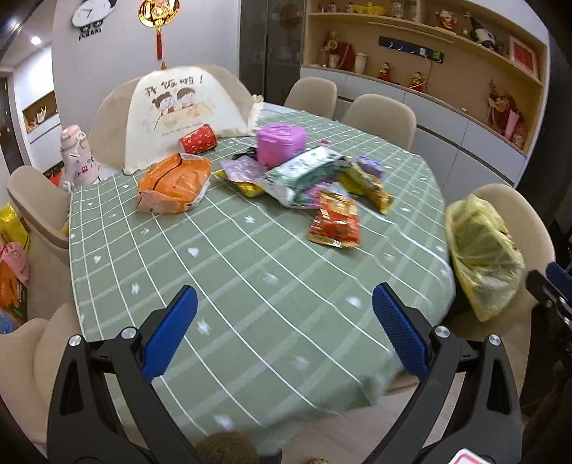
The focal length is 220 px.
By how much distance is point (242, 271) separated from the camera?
0.28 metres

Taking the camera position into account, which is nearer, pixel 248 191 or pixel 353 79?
pixel 248 191

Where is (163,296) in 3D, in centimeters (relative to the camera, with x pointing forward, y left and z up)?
(23.5, 15.0, -8.6)

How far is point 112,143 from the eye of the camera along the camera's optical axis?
44.4 cm

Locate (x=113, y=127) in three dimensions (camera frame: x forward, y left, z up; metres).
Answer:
(0.444, 0.494, 0.292)

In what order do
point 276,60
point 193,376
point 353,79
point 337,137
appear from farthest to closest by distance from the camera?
point 276,60, point 353,79, point 337,137, point 193,376

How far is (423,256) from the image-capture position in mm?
319

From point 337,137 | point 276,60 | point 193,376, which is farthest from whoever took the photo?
point 276,60

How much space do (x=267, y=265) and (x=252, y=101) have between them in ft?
2.68

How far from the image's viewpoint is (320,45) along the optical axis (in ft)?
4.27

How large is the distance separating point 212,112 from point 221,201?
330 mm

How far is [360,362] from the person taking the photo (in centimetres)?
19.7

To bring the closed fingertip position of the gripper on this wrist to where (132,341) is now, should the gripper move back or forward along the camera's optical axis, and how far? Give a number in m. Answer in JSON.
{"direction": "back", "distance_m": 0.073}

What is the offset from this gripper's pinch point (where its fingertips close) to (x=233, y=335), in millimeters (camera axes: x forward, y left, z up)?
(82, 54, -82)

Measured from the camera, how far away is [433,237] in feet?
1.17

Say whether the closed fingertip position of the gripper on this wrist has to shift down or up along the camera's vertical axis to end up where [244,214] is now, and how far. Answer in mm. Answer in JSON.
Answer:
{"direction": "up", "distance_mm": 57}

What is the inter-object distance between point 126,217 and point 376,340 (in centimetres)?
43.9

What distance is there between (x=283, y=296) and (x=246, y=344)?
0.07m

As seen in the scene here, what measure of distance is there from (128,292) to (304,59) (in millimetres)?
1804

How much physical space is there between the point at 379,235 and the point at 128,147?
1.995 feet

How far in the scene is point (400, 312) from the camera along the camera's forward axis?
0.08 m

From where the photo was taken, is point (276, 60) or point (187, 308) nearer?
point (187, 308)

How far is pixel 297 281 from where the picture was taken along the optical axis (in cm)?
27.3

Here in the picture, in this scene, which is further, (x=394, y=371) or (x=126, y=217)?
(x=126, y=217)

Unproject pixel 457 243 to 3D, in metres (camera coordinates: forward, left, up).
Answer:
(0.329, -0.339, -0.031)

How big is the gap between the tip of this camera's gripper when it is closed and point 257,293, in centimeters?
13.6

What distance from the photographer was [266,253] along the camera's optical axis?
302 mm
